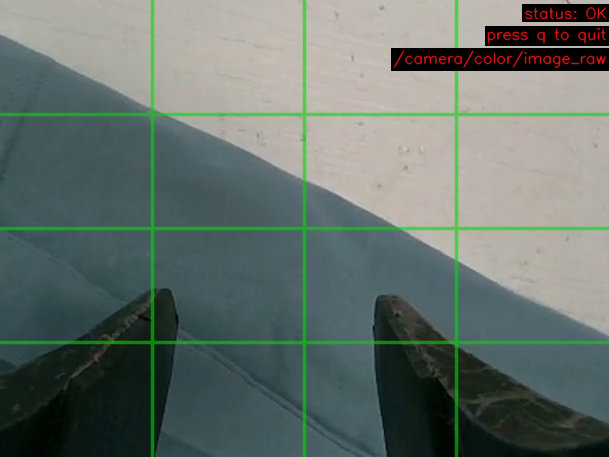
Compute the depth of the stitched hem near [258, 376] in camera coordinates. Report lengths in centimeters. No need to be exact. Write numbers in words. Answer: twenty-three centimetres
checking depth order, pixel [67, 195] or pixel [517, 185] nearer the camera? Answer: pixel [67, 195]
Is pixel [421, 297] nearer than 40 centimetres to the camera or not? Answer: yes
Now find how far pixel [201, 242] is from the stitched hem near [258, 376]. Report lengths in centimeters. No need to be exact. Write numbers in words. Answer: five centimetres
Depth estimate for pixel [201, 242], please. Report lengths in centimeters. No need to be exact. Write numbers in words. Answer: twenty-four centimetres
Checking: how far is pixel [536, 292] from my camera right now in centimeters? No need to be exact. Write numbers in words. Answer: twenty-six centimetres
